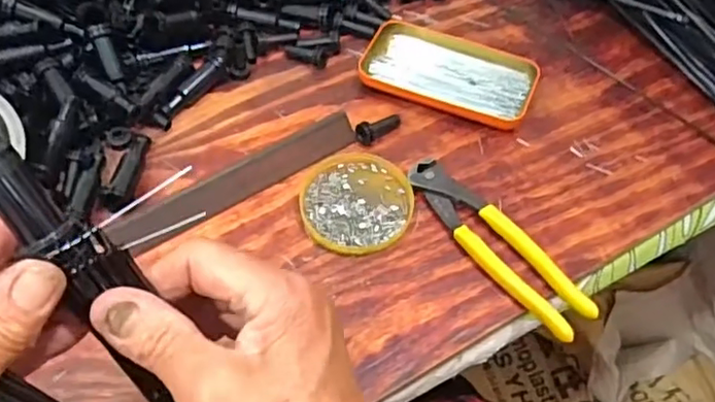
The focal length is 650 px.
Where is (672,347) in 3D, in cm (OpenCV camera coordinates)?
(52.7, 24.6, 108.1)

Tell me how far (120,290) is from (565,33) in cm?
50.1

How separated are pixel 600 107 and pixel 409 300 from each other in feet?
0.827

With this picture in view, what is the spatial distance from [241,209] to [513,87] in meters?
0.253

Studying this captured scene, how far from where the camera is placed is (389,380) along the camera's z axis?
0.414 metres

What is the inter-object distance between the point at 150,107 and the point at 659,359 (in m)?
0.944

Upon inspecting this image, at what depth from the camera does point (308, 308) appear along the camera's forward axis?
0.815 ft

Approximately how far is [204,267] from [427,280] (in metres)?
0.234

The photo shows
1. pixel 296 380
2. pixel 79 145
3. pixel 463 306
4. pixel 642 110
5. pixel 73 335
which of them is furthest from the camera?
pixel 642 110

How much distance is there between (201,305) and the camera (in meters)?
0.284

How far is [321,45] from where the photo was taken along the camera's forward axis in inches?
22.73

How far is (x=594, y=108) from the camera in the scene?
21.87 inches

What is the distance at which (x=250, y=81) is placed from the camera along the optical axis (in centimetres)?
56.4

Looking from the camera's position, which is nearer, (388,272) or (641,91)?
(388,272)

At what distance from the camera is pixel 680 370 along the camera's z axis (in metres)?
1.081

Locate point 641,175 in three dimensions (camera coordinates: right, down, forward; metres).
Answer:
(0.226, -0.020, 0.516)

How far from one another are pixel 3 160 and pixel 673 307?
3.692 feet

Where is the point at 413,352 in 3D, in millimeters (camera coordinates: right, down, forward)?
(37, 99, 425)

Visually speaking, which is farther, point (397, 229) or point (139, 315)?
point (397, 229)

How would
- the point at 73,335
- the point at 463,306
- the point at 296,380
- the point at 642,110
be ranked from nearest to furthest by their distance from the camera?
the point at 296,380 < the point at 73,335 < the point at 463,306 < the point at 642,110

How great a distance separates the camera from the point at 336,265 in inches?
18.13

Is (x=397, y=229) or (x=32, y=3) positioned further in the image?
(x=32, y=3)

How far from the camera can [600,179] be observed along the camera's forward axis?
0.514m
